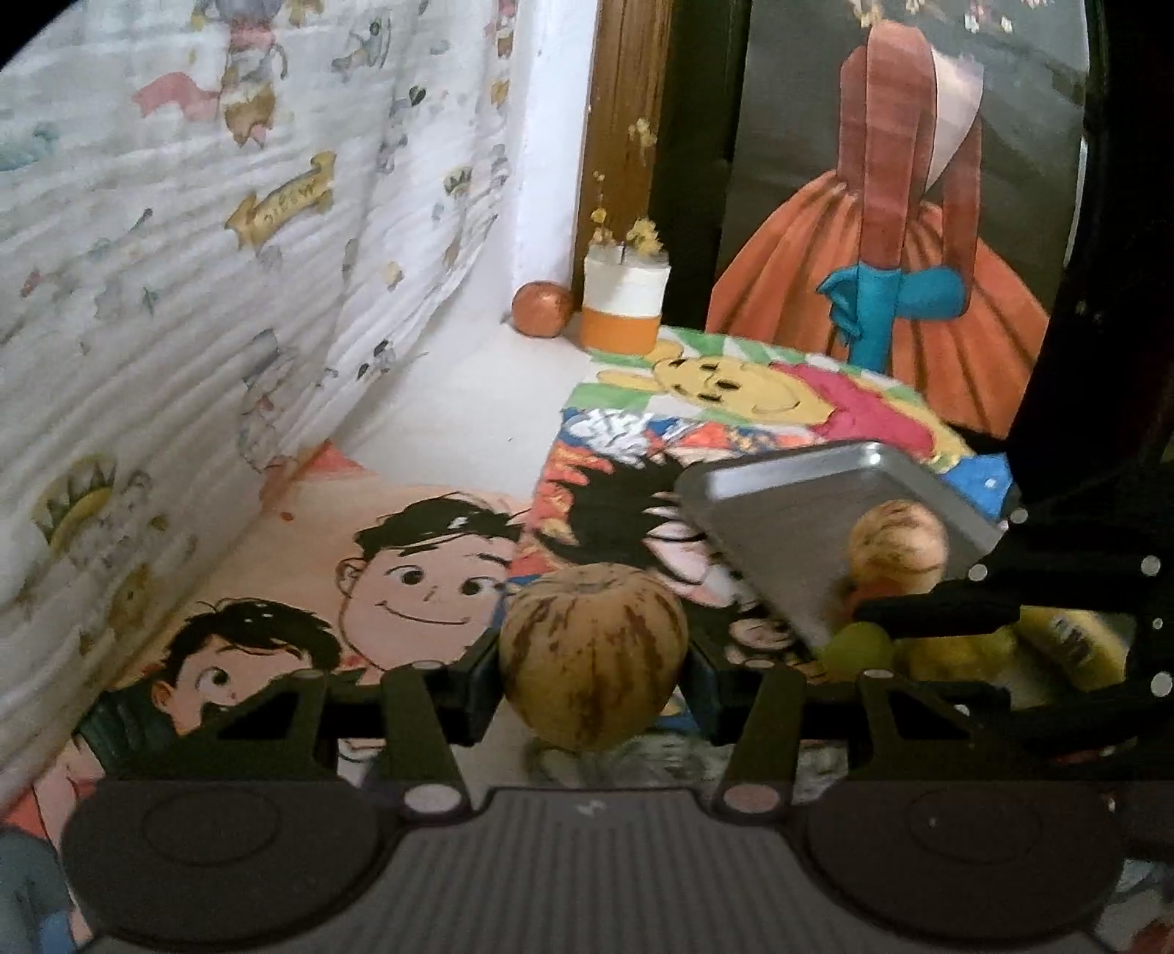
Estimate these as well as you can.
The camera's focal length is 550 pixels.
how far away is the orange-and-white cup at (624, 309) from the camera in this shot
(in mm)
Approximately 487 mm.

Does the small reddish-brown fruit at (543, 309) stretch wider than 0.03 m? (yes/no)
yes

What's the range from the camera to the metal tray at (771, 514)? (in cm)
I'd estimate 30 cm.

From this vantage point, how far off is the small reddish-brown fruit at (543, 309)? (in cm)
It's about 52 cm away.

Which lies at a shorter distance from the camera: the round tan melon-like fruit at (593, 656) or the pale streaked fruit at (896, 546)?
Going with the round tan melon-like fruit.

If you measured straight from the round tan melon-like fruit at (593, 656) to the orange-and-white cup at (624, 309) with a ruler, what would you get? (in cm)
Approximately 43 cm.

